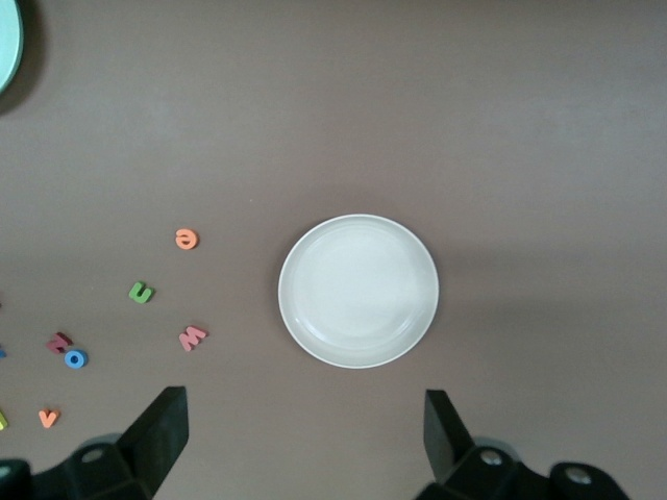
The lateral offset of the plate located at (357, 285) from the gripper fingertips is 4 cm right.
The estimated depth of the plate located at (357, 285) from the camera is 52 cm.
